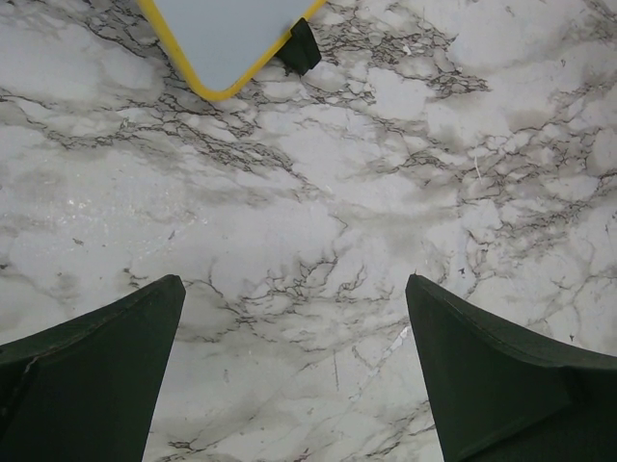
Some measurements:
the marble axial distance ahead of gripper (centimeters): 18.7
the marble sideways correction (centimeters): 12.3 to the right
